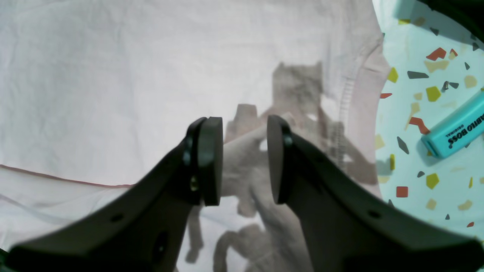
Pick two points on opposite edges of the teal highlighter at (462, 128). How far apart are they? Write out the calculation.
Real size ~ 2.7 cm
Opposite edges: (451, 114), (471, 140)
Size in pixels = sqrt((471 - 451)**2 + (140 - 114)**2) = 33 px
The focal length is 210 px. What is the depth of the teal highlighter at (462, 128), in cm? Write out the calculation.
Depth = focal length * real size / size in pixels = 210 * 2.7 / 33 = 17.2 cm
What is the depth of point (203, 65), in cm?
20.3
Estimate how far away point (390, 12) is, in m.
0.20
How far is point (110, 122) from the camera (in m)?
0.20
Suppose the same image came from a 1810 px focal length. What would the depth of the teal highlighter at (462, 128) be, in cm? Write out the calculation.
Depth = focal length * real size / size in pixels = 1810 * 2.7 / 33 = 148.1 cm
